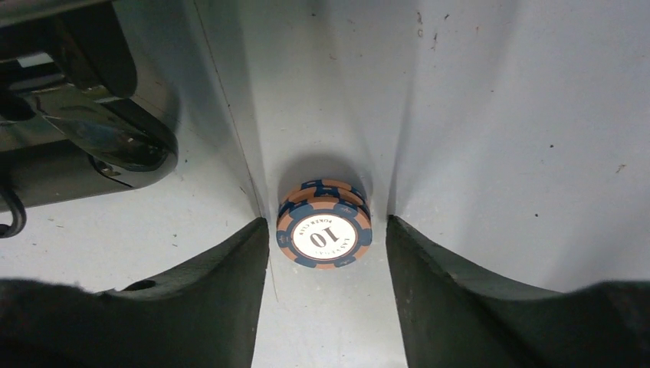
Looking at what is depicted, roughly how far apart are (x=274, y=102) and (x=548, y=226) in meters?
0.136

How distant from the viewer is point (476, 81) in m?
0.113

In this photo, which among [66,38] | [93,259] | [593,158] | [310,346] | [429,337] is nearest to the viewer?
[66,38]

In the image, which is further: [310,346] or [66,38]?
[310,346]

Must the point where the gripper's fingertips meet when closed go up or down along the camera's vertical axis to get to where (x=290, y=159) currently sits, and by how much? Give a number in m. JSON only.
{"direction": "up", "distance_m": 0.027}

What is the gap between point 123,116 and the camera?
86 mm

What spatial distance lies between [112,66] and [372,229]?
0.383ft

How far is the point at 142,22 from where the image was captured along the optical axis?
0.101 m

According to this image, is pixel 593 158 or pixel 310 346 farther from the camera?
pixel 310 346

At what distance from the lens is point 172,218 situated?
0.148 metres

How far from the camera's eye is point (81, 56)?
6.4cm

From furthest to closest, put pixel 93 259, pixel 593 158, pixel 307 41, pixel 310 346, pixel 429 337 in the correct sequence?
pixel 310 346 → pixel 93 259 → pixel 593 158 → pixel 307 41 → pixel 429 337

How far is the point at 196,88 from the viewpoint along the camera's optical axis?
0.372 feet

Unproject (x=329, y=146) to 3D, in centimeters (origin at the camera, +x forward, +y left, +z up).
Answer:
(12.7, -0.1, 1.5)

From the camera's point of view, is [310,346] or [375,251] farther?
[310,346]

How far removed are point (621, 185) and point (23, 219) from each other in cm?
23.3

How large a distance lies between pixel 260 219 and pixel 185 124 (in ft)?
0.154

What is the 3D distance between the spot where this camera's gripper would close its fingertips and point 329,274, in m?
0.037

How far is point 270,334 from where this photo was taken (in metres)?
0.206

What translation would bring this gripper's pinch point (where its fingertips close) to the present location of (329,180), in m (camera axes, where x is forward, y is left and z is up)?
(-0.014, -0.001, 0.019)

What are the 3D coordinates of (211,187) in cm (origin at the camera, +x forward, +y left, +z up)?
(13.8, 4.9, -0.1)

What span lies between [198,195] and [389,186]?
0.267ft

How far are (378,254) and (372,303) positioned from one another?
42mm

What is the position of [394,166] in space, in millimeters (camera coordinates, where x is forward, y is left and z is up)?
(133, -27, 8)

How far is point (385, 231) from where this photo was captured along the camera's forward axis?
6.07 inches

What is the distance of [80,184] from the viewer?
0.110m

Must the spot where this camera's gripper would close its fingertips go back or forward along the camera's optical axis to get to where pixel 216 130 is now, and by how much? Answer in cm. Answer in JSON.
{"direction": "back", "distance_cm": 2.6}
